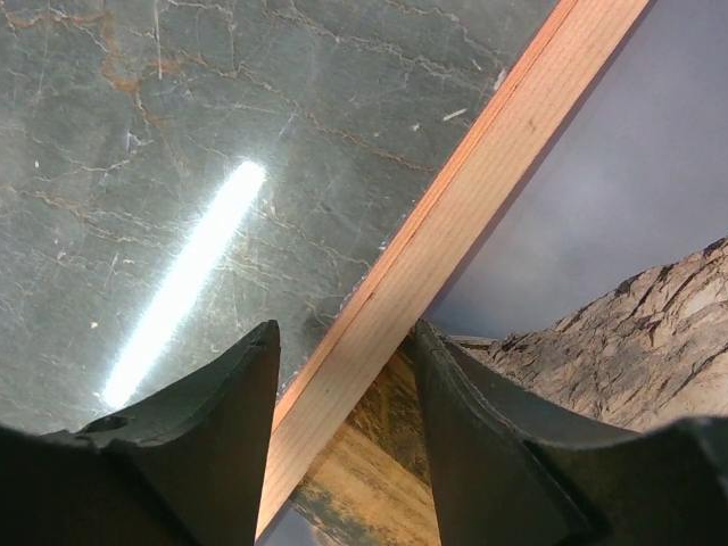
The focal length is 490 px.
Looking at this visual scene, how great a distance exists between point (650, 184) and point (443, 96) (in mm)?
69

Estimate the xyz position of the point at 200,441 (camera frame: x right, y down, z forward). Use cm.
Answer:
(-2.4, 2.5, 7.1)

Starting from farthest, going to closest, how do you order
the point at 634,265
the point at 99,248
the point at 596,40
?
the point at 99,248 > the point at 634,265 > the point at 596,40

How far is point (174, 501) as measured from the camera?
0.199 feet

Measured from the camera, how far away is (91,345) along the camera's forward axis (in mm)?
177

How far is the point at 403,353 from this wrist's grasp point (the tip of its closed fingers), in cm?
2.1

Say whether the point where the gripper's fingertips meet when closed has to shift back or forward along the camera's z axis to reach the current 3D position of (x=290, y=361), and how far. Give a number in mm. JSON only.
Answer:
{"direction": "forward", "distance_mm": 20}

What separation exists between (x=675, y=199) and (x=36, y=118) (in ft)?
0.717

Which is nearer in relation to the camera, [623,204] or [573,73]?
[573,73]

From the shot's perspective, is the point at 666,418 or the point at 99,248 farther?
the point at 99,248

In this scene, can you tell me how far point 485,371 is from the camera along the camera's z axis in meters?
0.102

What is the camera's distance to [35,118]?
176mm

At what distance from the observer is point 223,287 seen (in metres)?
0.171

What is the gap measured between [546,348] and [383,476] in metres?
0.066

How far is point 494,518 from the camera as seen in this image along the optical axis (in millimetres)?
68

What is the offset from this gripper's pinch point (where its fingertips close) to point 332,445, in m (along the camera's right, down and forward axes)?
(-0.005, 0.039, 0.012)

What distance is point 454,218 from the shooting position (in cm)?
13.9

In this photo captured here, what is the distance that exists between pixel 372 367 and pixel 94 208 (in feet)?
0.381

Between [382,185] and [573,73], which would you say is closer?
[573,73]

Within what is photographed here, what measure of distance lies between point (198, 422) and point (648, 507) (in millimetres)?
59

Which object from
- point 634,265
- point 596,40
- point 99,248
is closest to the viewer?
point 596,40

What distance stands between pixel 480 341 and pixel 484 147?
5.9 cm

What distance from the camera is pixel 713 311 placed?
0.144 m

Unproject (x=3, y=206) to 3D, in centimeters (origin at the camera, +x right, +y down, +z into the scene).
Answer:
(-13.5, -2.5, 17.9)

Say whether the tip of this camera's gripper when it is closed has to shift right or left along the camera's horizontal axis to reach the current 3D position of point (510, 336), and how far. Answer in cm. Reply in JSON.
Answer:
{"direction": "right", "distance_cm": 5.1}

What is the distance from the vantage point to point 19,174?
17.7 centimetres

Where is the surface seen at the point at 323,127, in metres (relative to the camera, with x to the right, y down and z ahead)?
(-0.014, -0.049, 0.164)
